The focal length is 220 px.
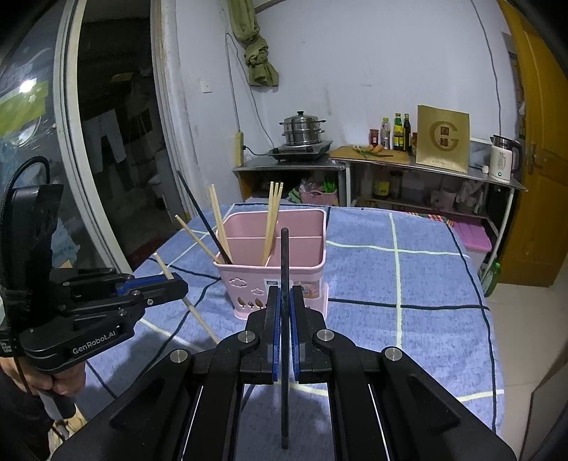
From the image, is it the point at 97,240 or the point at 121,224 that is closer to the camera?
the point at 97,240

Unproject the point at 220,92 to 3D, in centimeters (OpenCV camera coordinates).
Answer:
(-39.6, -93.8, 113.3)

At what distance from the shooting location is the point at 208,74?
39.84 inches

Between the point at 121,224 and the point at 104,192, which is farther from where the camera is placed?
the point at 121,224

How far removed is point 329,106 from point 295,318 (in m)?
1.618

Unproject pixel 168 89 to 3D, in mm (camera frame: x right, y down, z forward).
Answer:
(-648, -846, 897)

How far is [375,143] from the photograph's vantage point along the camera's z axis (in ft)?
4.246

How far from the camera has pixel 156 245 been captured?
200.6cm

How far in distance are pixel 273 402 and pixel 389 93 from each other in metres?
1.626

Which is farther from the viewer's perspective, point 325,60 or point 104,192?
point 104,192

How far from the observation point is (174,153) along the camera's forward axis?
3.749 ft

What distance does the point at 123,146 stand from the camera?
1.927m

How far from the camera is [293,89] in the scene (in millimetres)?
1370

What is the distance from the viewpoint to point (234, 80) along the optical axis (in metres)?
1.199

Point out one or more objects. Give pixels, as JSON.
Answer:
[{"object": "glass door", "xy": [106, 142]}, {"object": "black chopstick", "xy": [284, 262]}]

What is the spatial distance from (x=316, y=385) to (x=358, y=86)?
5.283 feet

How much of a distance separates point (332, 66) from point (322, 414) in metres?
1.733

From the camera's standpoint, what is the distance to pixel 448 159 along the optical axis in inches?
31.64
